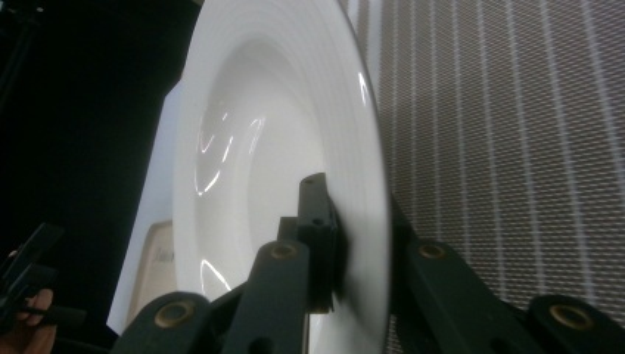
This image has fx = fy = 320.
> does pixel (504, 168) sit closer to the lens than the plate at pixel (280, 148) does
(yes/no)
Yes.
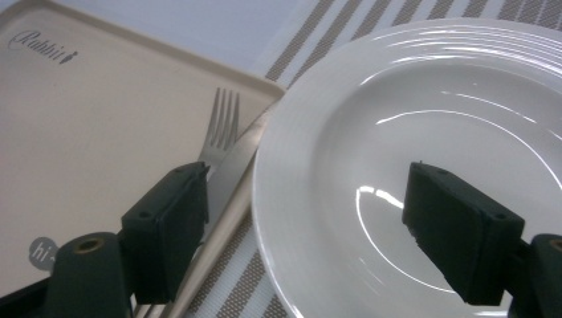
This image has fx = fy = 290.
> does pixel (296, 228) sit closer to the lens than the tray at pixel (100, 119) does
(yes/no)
Yes.
